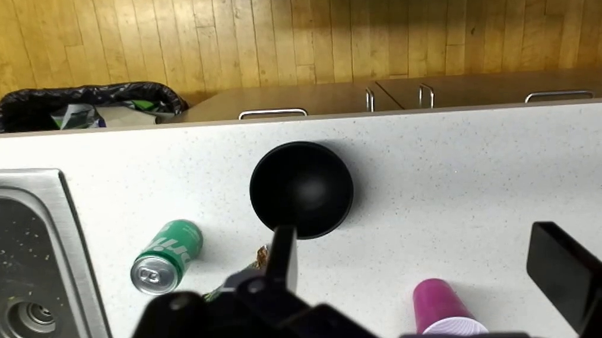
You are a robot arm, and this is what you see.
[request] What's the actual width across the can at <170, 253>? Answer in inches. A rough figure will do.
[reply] 2 in
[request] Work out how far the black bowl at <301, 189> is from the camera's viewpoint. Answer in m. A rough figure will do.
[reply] 0.56 m
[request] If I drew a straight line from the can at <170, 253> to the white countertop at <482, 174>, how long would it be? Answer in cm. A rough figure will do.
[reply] 40 cm
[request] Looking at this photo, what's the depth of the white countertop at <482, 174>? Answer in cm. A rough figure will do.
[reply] 57 cm
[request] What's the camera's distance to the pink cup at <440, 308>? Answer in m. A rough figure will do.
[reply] 0.56 m
